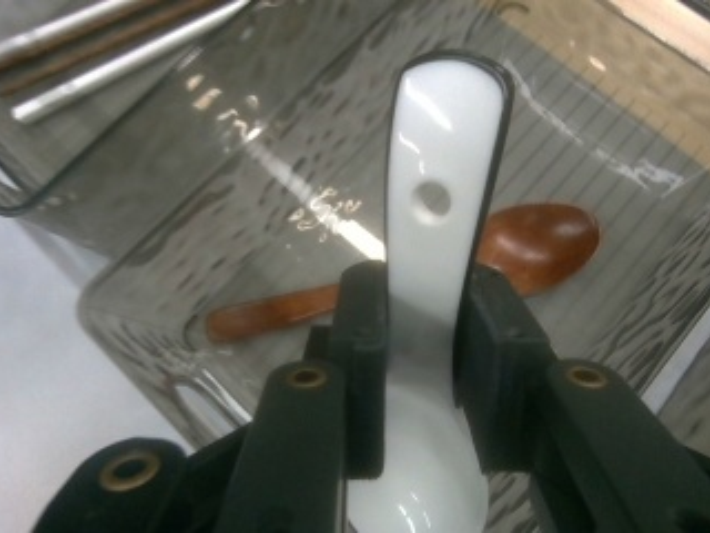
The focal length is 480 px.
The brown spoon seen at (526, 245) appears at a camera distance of 8.2 inches.
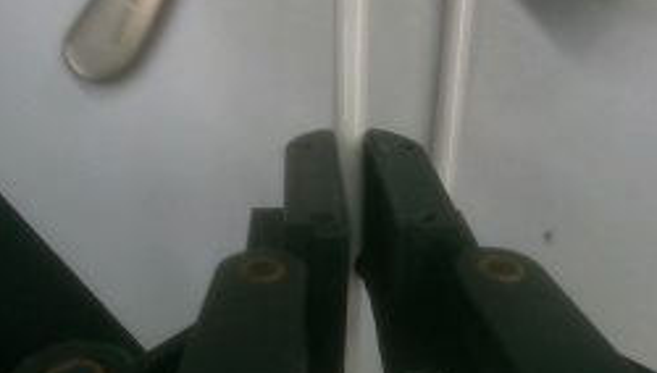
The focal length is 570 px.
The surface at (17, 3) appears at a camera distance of 5.3 inches.
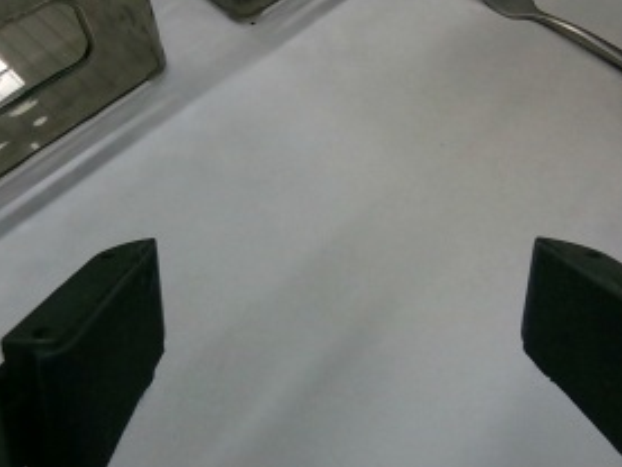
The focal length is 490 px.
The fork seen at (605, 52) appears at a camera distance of 9.8 inches.
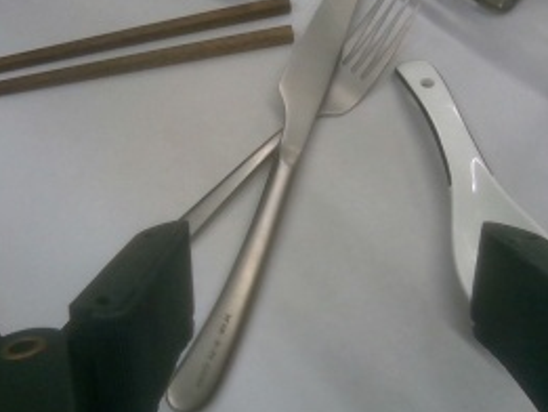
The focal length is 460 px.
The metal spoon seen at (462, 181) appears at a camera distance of 7.2 inches.
